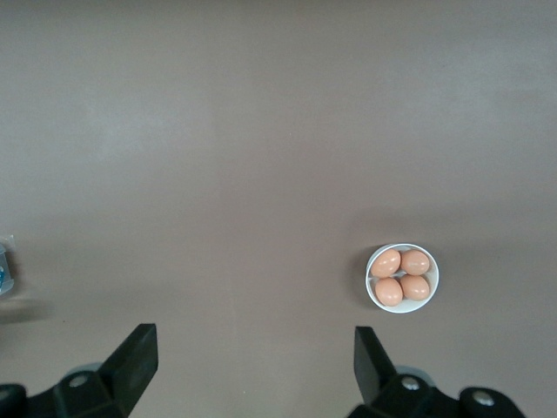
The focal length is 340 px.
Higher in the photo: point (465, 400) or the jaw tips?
The jaw tips.
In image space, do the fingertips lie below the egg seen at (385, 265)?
Yes.
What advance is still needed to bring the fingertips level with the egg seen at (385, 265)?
Approximately 0.370 m.
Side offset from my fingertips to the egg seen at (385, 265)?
Right 0.184 m.
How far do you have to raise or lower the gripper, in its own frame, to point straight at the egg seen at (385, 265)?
Down 0.072 m.
